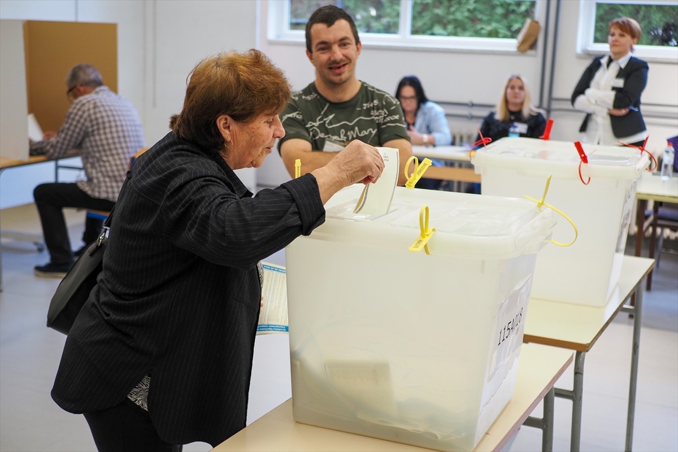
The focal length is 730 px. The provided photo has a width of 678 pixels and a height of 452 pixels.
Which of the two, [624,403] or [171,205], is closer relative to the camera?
[171,205]

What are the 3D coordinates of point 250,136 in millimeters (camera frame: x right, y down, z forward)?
(-137, -138, 1120)

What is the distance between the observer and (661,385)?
3.09m

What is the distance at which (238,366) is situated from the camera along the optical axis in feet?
3.84

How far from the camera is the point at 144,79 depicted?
216 inches

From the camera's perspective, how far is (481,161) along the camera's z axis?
5.81ft

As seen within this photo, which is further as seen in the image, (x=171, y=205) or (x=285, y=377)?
(x=285, y=377)

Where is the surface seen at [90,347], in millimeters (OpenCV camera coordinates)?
(-411, 201, 1201)

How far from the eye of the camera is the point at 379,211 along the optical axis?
1.12 meters

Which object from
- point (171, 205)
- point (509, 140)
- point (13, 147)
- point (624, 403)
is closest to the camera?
point (171, 205)

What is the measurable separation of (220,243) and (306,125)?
1417mm

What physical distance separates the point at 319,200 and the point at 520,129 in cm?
441

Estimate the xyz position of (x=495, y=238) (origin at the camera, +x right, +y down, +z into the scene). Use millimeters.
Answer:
(211, 16, 981)

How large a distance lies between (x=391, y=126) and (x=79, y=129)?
2.51 meters

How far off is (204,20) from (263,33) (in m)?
1.63

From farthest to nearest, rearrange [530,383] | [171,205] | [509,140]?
1. [509,140]
2. [530,383]
3. [171,205]

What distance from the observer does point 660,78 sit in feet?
18.0

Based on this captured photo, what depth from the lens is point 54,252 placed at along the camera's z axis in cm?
432

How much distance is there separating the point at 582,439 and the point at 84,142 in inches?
123

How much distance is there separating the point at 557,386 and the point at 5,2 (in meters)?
3.57

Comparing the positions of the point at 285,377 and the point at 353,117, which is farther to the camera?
the point at 285,377

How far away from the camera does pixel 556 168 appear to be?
1695mm

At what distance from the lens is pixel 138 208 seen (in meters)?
1.10
